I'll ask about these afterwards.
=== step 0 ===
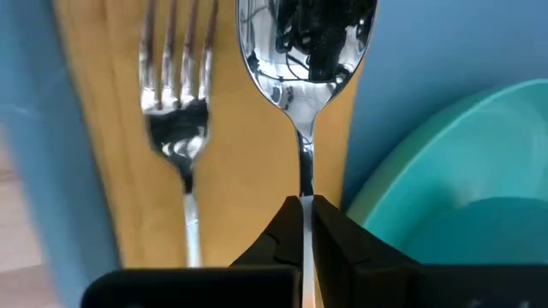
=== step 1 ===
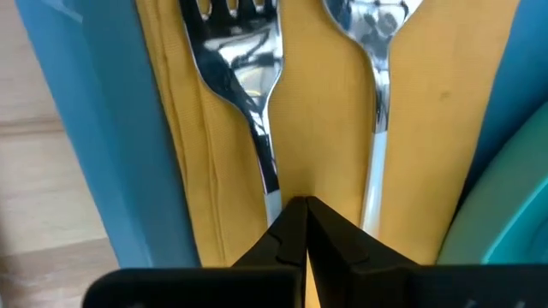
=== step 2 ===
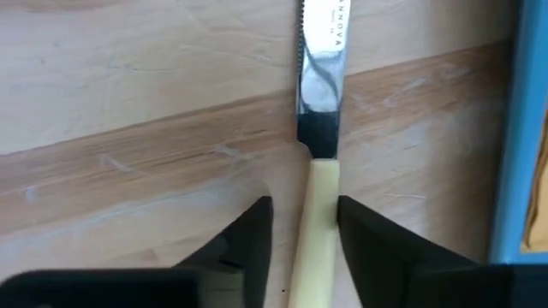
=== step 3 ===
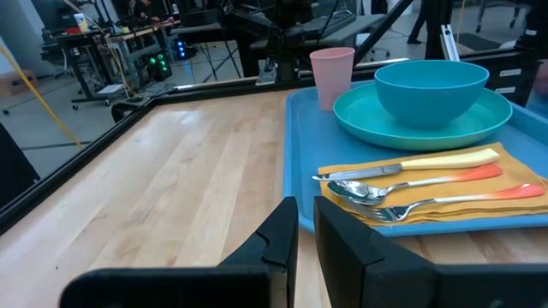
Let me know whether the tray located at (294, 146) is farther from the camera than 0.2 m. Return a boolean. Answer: true
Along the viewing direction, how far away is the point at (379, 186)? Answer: around 0.322 m
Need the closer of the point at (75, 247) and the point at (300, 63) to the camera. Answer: the point at (75, 247)
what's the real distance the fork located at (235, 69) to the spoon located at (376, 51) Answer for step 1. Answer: around 0.046 m
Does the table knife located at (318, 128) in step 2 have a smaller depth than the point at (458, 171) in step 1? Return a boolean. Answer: true
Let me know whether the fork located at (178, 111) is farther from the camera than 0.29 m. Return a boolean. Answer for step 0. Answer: false
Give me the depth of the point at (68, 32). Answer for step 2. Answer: around 0.073 m
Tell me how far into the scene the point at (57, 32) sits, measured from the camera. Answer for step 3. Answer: around 3.710 m
